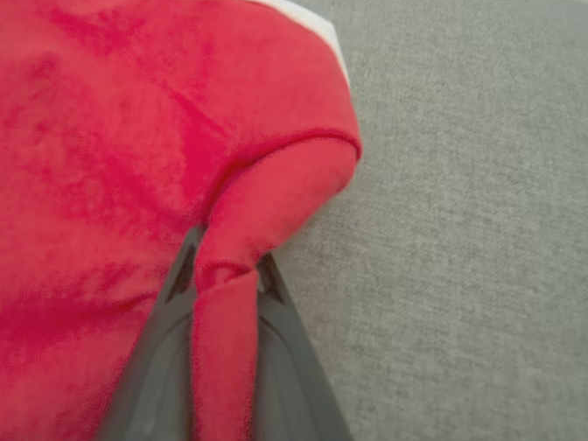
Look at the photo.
Prompt: What depth would a depth sensor at the camera report for the surface at x=115, y=176 in centimeters?
Response: 10.4

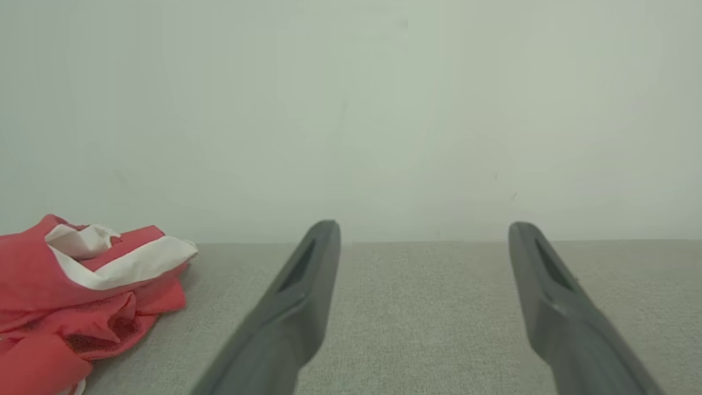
Prompt: What depth would a depth sensor at the camera report for the surface at x=547, y=164 in centimeters?
Response: 62.4

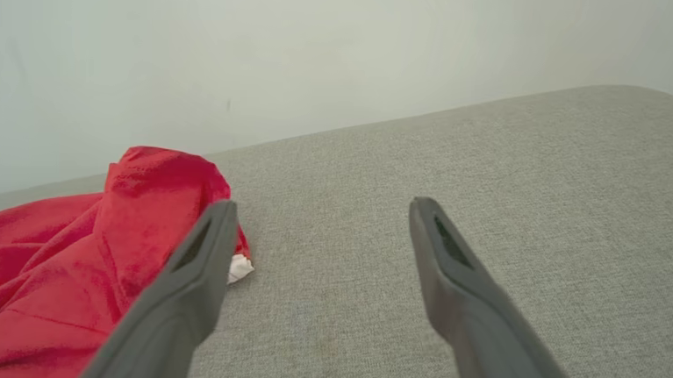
Prompt: What depth would a depth sensor at the camera report for the surface at x=226, y=351 in centimeters?
Response: 22.8

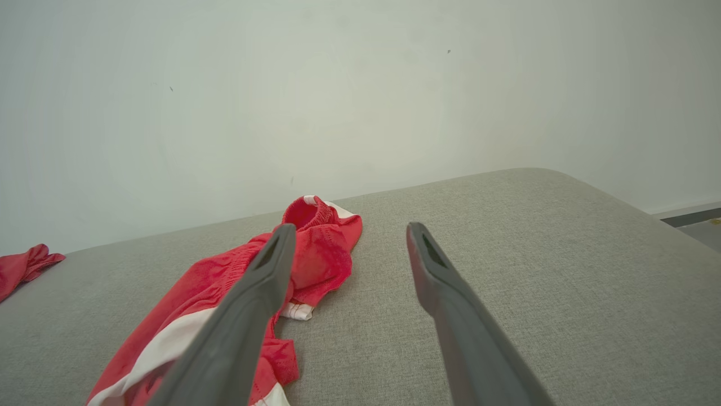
Prompt: What depth would a depth sensor at the camera report for the surface at x=311, y=244 in centimeters?
Response: 24.1

